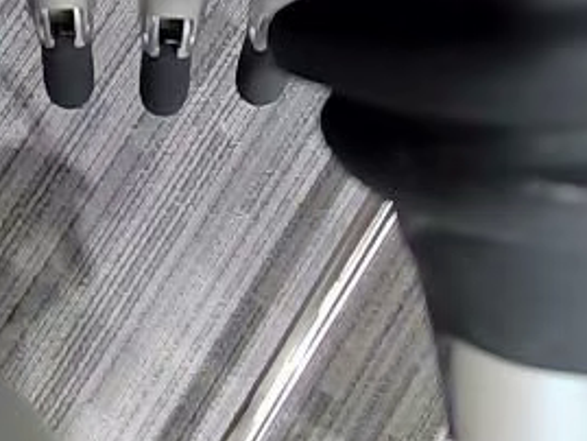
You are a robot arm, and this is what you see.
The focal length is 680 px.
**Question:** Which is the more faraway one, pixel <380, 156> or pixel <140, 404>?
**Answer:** pixel <140, 404>

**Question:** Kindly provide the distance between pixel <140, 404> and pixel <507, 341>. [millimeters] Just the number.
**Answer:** 611

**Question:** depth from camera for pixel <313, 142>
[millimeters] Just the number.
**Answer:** 688

